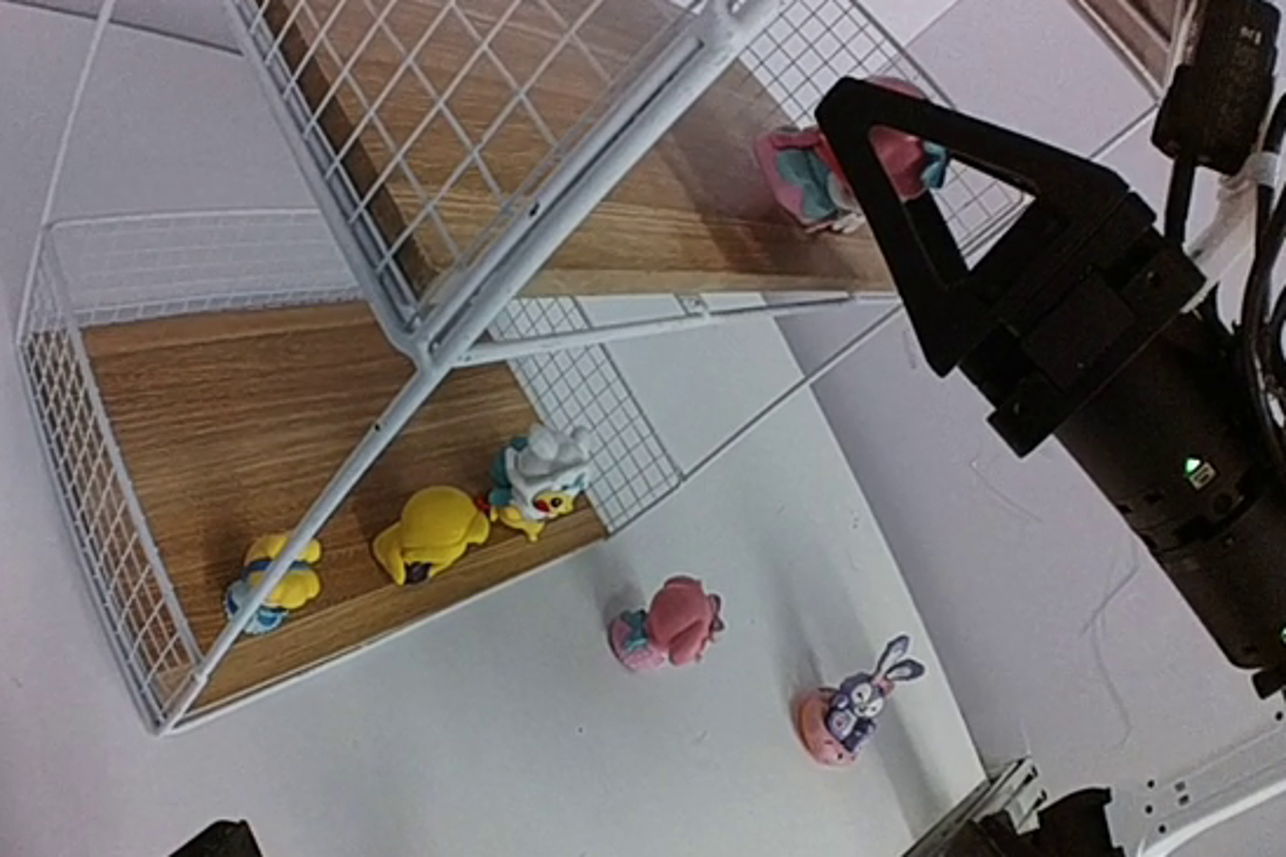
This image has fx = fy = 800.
Question: If a cord tied at the lens exactly reached the yellow toy at (444, 522), would it be too short for the pink toy at (803, 174)?
Answer: no

Question: Which way could the pink toy at (803, 174) slide in the image and risk hitting the yellow toy at (444, 522), left or right?
Answer: left

Question: From the camera's view, is it untrue that the pink toy at (803, 174) is not to the left of the yellow toy at (444, 522)?
Answer: no

Question: Suppose a depth sensor's output is colored so far things are bright and near things are dark. Which of the pink toy at (803, 174) or the yellow toy at (444, 522) shows up brighter?
Answer: the yellow toy

